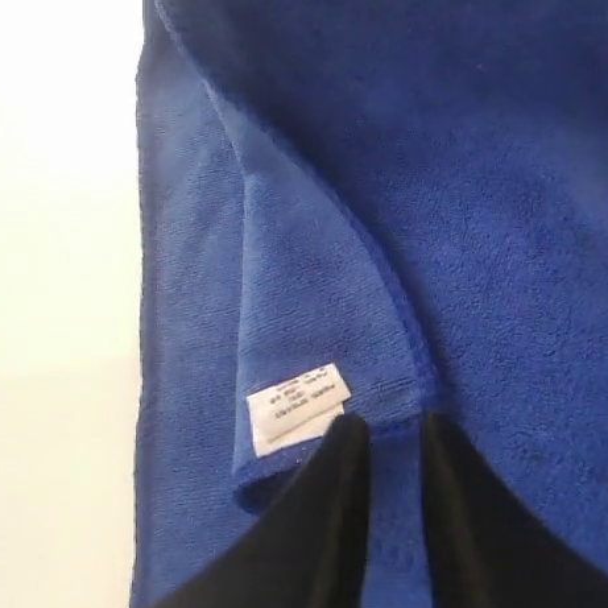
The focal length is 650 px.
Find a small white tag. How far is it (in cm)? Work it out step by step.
Pixel: (297, 409)
Endpoints: (252, 427), (347, 390)
Apparent span = sqrt((347 - 252)^2 + (427 - 390)^2) = 102 px
Real span: about 2.8 cm
Depth = focal length * real span / apparent span = 650 * 2.8 / 102 = 17.8 cm
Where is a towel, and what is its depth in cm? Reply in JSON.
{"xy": [522, 214], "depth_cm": 18.1}
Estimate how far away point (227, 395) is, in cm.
20.1
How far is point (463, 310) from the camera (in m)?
0.180
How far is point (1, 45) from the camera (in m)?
0.312
